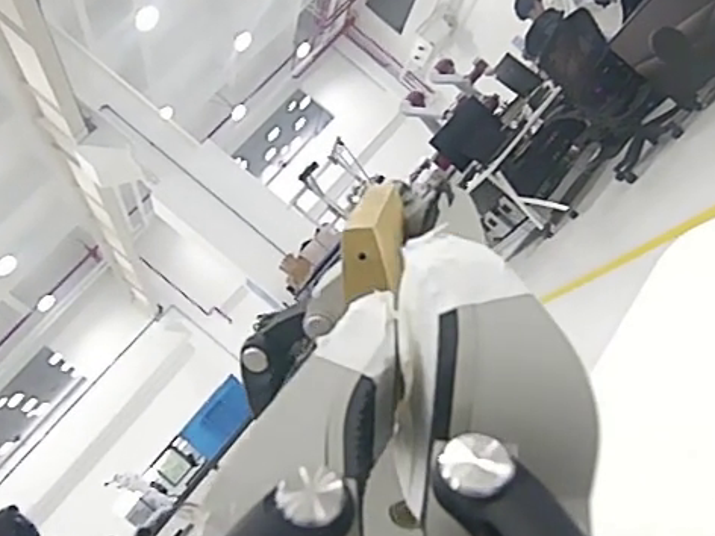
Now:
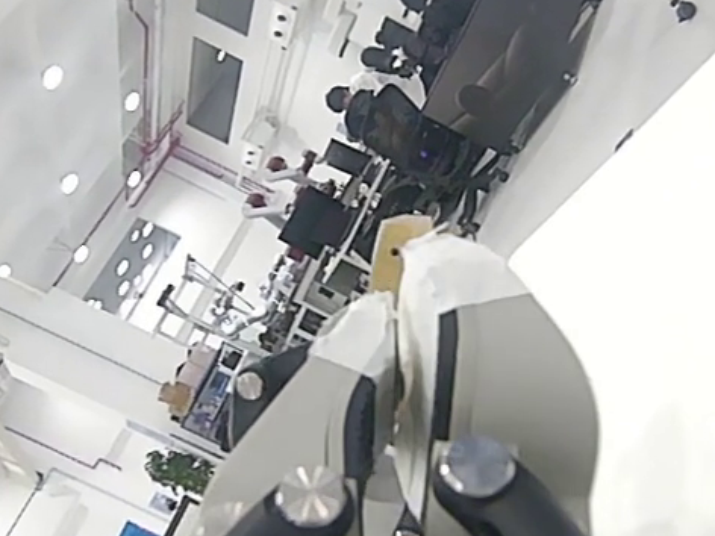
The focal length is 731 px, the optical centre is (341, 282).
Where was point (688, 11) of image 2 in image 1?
out of view
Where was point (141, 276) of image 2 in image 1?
[289, 146]
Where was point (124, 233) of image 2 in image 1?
[282, 102]
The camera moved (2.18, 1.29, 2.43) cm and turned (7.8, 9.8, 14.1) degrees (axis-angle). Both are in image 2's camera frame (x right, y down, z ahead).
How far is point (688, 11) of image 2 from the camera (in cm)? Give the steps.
Same point in image 1: out of view, so can't triangulate
Depth ~ 248.6 cm
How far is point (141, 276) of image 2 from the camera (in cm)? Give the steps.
Same point in image 1: (289, 146)
Lens distortion: small
Corrected for the turn = (289, 146) rotated by (-7.8, -9.8, -14.1) degrees = (143, 276)
Parallax in x = 143 - 141 = 2 px, too small to triangulate
Depth ~ 563.6 cm
